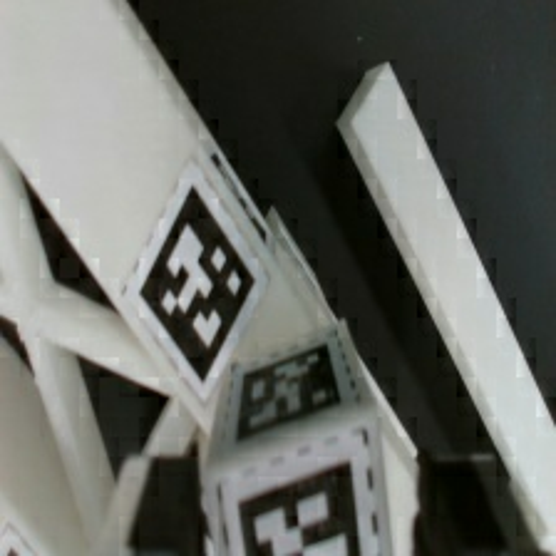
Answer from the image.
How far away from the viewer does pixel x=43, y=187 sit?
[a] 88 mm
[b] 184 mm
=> a
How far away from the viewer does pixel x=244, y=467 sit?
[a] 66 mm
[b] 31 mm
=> a
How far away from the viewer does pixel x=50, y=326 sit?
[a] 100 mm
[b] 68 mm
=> a
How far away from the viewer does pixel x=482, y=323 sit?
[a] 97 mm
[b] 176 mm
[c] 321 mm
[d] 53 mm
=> b
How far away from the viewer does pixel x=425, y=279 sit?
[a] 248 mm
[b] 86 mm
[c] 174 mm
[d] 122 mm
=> c
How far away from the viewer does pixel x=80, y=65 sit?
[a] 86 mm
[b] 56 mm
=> a
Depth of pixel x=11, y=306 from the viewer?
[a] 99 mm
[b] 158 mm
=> a
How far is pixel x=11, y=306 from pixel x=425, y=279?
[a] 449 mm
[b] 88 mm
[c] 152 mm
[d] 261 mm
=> c
